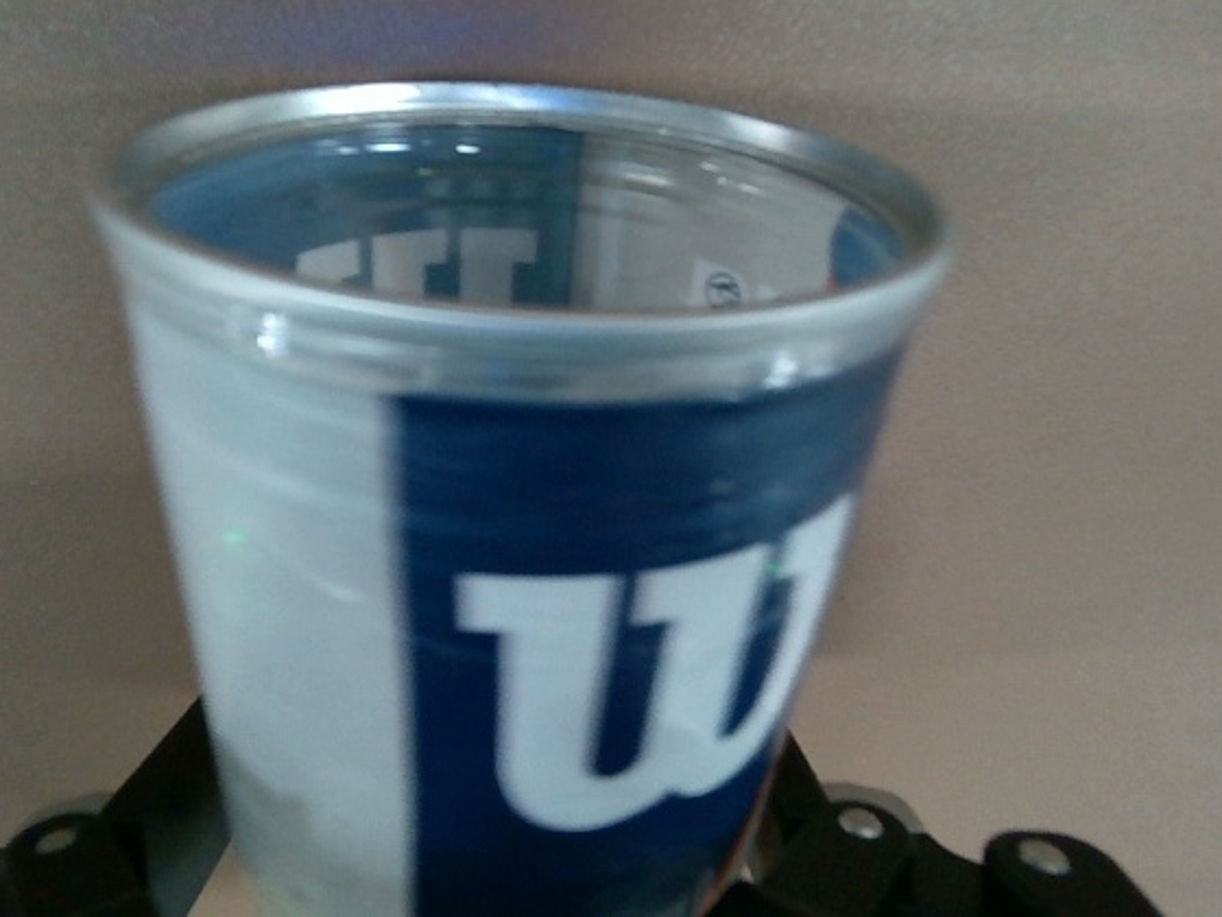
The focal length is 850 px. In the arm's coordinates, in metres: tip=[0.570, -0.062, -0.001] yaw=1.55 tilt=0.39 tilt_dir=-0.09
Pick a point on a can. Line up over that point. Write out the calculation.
Can: pixel (520, 367)
Where the gripper would land: (487, 688)
Error right in the image ~ 0.010 m
Error up in the image ~ 0.091 m
Image right, in the arm's axes = (cos(yaw), sin(yaw)) = (cos(1.55), sin(1.55)) = (0.021, 1.000)
Image up, in the arm's axes = (-sin(yaw), cos(yaw)) = (-1.000, 0.021)
Move = error right * image right + error up * image up = 0.010 * (0.021, 1.000) + 0.091 * (-1.000, 0.021) = (-0.091, 0.012) m
New position = tip + move = (0.570, -0.062) + (-0.091, 0.012) = (0.479, -0.050) m
Distance to move = sqrt((-0.091)**2 + 0.012**2) = 0.092 m
Lined up already (within 0.02 m)? 0.092 >= 0.02, so no
